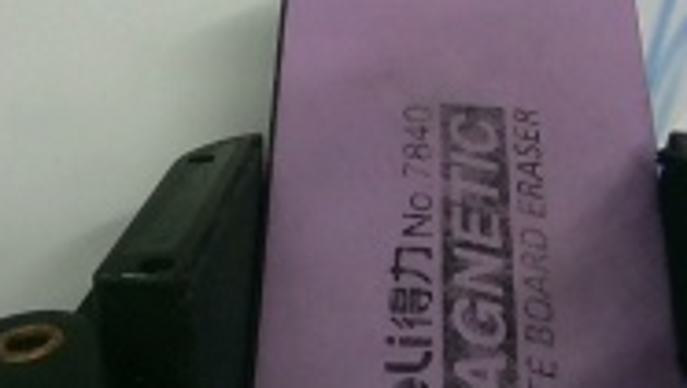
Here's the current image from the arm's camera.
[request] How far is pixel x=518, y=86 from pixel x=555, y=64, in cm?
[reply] 0.6 centimeters
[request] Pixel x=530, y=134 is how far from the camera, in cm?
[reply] 9.1 centimeters
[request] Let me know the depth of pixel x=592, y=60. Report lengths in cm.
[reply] 9.5 centimeters
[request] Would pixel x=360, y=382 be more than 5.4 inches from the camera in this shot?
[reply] Nope
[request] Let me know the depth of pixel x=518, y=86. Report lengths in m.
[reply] 0.093 meters
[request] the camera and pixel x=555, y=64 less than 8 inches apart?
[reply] Yep
